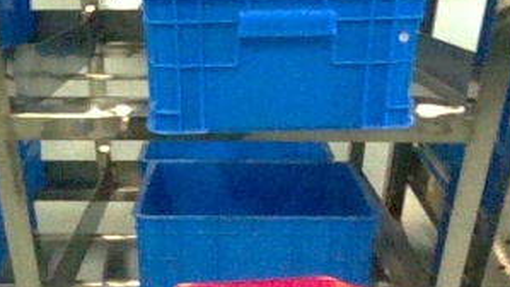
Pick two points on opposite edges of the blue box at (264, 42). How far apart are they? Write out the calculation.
True size ~ 30.6 cm
Edge pixels: (147, 46), (414, 39)
Size in the image = sqrt((414 - 147)**2 + (46 - 39)**2) = 267 px
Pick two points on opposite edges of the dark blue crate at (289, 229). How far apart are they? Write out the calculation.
True size ~ 40.7 cm
Edge pixels: (137, 229), (376, 229)
Size in the image = 376 - 137 = 239 px
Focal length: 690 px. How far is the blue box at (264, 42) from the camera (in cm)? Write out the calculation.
Depth = focal length * true size / size in the image = 690 * 30.6 / 267 = 79.1 cm
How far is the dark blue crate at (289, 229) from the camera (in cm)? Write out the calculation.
Depth = focal length * true size / size in the image = 690 * 40.7 / 239 = 117.5 cm
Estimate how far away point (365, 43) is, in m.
0.776
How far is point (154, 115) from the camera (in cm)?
81.0
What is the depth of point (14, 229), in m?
1.017
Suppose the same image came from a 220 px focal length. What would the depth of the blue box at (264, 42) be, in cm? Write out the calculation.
Depth = focal length * true size / size in the image = 220 * 30.6 / 267 = 25.2 cm
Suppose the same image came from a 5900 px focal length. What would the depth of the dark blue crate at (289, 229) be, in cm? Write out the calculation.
Depth = focal length * true size / size in the image = 5900 * 40.7 / 239 = 1004.7 cm
